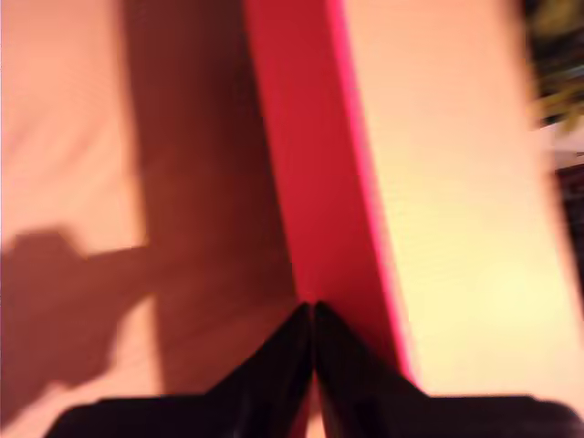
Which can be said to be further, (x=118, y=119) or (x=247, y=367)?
(x=118, y=119)

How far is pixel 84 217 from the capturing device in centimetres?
17.6

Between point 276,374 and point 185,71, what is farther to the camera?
point 185,71

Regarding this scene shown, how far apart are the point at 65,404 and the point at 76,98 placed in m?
0.127

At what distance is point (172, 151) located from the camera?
0.214 meters

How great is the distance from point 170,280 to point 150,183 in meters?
0.048

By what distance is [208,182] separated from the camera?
9.04 inches

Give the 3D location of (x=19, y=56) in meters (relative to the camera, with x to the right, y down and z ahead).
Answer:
(-0.111, -0.067, 0.162)

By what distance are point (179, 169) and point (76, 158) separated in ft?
0.167

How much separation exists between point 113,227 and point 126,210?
0.40 inches

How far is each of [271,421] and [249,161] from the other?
0.664 ft

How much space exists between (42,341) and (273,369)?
116 mm

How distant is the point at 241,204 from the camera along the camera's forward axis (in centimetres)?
24.7

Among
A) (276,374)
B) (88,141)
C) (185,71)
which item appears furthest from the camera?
(185,71)

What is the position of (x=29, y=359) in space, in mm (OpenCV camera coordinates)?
(-101, 49, 154)

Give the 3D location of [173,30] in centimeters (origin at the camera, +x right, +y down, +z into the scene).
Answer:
(-6.9, -10.7, 22.4)

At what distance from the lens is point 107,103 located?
0.190m

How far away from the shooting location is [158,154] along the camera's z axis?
20.7cm

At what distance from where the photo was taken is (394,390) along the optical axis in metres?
0.080

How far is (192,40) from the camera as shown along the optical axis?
234 mm

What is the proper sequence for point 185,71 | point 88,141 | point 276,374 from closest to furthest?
1. point 276,374
2. point 88,141
3. point 185,71

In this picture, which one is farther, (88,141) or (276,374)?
(88,141)

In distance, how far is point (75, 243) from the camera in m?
0.172
